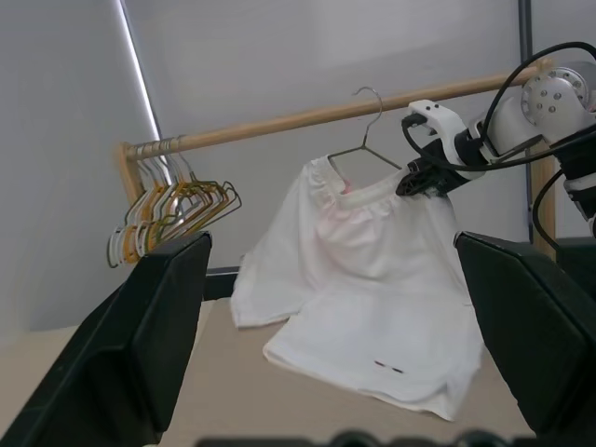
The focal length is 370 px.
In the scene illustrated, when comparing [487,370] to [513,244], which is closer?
[513,244]

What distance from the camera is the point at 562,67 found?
0.324 meters

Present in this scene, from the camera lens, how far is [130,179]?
678mm

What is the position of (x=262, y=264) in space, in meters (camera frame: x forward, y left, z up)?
(0.694, 0.065, -0.075)

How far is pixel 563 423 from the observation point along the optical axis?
0.209 feet

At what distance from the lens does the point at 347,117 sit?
0.662m

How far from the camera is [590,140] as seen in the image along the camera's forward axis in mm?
318

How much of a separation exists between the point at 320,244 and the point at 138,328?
22.82 inches

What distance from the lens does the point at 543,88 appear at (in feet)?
1.071

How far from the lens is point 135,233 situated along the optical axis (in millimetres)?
590

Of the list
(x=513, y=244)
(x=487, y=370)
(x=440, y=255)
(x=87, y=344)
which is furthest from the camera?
(x=440, y=255)

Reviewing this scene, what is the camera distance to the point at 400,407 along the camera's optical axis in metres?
0.375

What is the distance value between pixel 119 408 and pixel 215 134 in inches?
26.05

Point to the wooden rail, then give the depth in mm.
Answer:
[278,120], 679 mm

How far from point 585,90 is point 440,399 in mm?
318

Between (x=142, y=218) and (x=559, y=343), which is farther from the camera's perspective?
(x=142, y=218)

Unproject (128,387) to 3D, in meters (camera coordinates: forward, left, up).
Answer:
(0.064, 0.030, -0.029)

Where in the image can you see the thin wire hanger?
(365, 148)

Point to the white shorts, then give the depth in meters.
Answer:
[363,289], 0.615 meters

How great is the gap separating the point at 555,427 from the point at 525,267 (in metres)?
0.029
